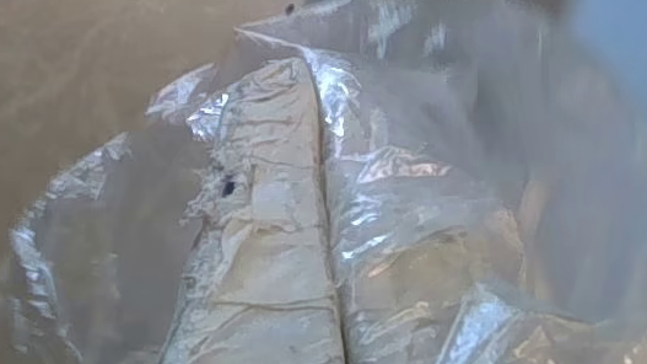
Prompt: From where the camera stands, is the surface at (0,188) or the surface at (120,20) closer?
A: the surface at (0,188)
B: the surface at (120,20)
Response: A

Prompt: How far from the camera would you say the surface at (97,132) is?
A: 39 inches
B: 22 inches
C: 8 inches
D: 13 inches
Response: A

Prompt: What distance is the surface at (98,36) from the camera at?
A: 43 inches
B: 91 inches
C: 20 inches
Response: A

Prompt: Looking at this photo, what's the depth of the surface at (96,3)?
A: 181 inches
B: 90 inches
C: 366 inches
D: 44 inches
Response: D

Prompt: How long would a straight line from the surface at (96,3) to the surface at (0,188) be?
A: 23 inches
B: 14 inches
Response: B

